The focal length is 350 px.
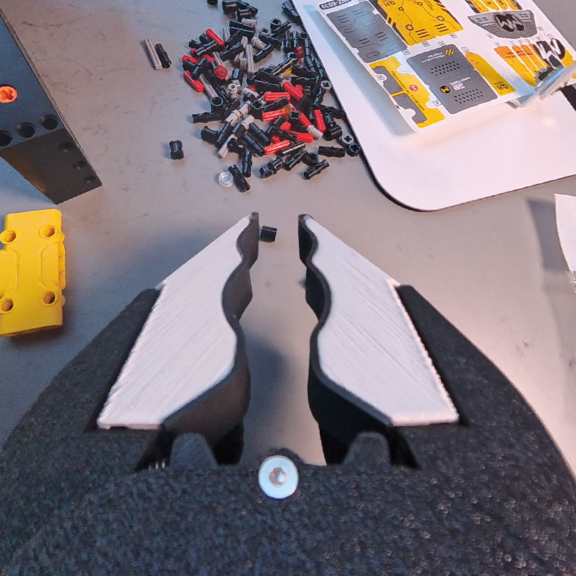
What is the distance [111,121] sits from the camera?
0.186 meters

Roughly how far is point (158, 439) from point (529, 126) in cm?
28.3

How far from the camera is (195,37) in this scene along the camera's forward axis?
0.211 metres

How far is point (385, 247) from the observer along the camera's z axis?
0.190m

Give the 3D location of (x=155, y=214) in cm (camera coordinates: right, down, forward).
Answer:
(-6.9, -4.0, 17.5)

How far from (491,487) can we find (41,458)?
0.073 metres

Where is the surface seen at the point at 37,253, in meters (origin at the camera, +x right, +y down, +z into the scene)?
(-0.113, -0.017, 0.154)

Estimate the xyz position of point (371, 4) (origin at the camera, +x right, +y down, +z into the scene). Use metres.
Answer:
(0.060, -0.204, 0.228)

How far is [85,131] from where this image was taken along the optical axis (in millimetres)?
181

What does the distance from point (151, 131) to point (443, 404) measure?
0.640ft

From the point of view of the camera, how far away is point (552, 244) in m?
0.207

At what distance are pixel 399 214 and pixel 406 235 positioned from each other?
0.52 inches

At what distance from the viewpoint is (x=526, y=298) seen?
195mm

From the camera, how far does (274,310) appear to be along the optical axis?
0.564 ft

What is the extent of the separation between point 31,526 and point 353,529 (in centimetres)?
4.6

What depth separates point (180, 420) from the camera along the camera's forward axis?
0.066 metres

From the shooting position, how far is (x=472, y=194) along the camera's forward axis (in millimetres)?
205

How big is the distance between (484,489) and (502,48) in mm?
296
